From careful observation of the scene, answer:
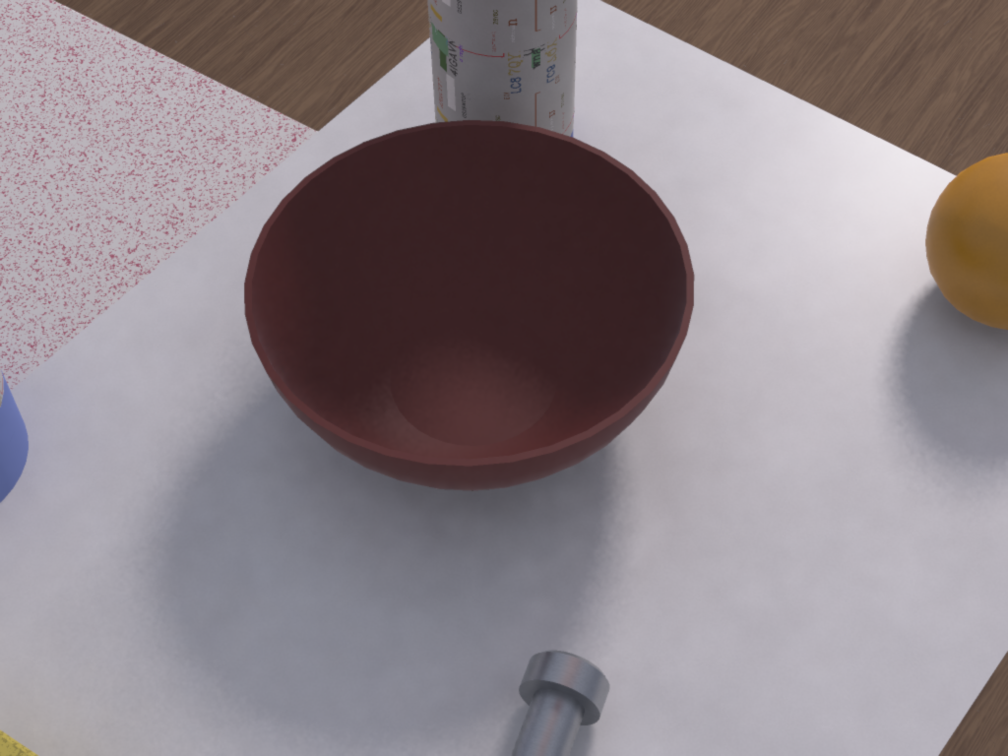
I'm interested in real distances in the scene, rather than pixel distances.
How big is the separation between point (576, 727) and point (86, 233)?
0.336 meters

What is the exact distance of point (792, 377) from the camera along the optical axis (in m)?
0.690

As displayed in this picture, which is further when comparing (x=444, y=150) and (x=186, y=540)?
(x=444, y=150)

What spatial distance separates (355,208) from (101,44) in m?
0.215

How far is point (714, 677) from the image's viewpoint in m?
0.607

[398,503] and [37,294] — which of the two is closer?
[398,503]

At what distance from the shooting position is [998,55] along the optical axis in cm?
185.7

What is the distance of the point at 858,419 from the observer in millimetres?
676

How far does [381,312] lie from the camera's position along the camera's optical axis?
70.2 cm

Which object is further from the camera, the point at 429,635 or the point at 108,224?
the point at 108,224

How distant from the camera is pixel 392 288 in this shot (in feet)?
2.316

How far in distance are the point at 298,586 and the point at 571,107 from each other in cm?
25.8

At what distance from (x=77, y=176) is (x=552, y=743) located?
0.372 m

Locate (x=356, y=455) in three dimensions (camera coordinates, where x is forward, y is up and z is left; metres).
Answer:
(0.600, -0.029, 0.054)

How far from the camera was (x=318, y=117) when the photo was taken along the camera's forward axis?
1812 mm

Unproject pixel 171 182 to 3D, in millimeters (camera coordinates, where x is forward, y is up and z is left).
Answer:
(764, 92, 157)

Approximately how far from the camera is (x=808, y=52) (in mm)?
1865
